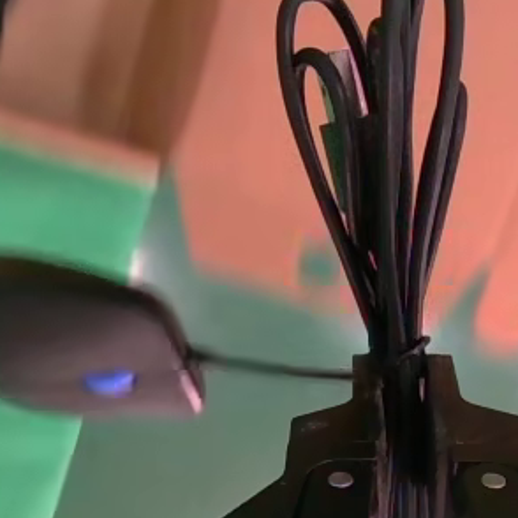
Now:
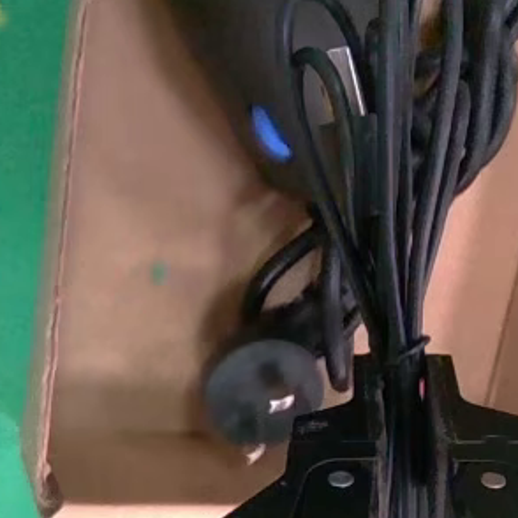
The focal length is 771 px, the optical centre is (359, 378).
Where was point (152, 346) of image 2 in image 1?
out of view
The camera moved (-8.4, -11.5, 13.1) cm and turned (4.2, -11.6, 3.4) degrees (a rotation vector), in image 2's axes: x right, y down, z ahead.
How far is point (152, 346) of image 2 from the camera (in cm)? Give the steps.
In image 1: out of view, so can't triangulate
Estimated depth ≈ 24.0 cm
